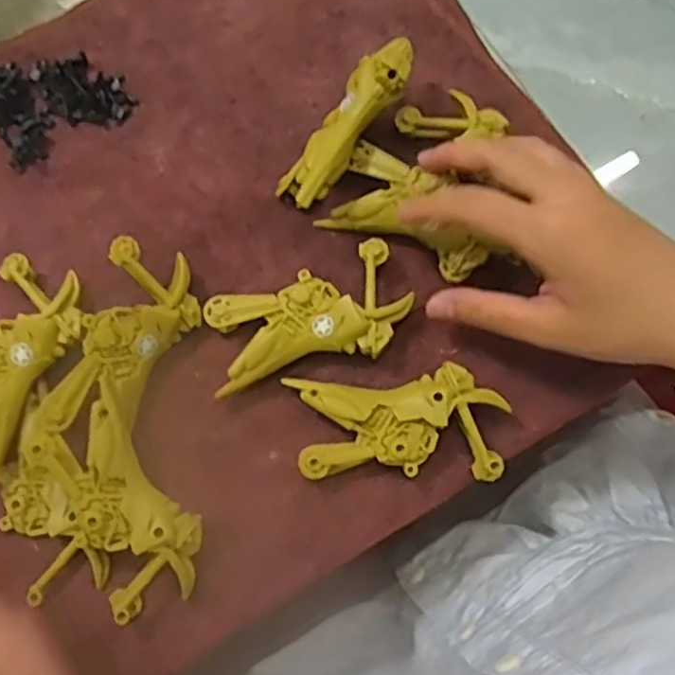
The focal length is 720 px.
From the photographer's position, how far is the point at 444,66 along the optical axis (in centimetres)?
39.8

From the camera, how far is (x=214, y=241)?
1.258ft

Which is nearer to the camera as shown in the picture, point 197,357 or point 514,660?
point 514,660

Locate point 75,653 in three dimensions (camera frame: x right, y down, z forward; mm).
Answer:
(-123, 148, 341)

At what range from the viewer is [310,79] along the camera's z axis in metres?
0.397

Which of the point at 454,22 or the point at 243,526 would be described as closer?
the point at 243,526

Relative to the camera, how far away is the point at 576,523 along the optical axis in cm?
39.1

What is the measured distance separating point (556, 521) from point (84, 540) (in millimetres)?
245

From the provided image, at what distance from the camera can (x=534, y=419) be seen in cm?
36.2

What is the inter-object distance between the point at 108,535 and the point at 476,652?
17.4 cm

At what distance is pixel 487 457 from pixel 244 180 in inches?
7.56

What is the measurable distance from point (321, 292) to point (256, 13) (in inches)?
6.75

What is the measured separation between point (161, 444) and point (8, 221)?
0.148m

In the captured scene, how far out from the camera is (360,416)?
1.134 ft

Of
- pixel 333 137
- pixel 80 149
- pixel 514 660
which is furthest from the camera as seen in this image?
pixel 80 149

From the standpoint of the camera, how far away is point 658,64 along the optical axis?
1.344 feet

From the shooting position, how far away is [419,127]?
0.374 metres

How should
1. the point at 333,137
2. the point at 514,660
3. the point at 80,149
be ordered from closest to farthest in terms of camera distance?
the point at 514,660 → the point at 333,137 → the point at 80,149

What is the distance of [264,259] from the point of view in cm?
38.1

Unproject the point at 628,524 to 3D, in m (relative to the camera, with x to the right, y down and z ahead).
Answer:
(0.152, 0.098, 0.390)

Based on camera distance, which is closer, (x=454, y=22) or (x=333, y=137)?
(x=333, y=137)

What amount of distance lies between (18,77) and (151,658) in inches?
12.33

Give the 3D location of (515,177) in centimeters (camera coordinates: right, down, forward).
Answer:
(7.9, -7.1, 32.0)
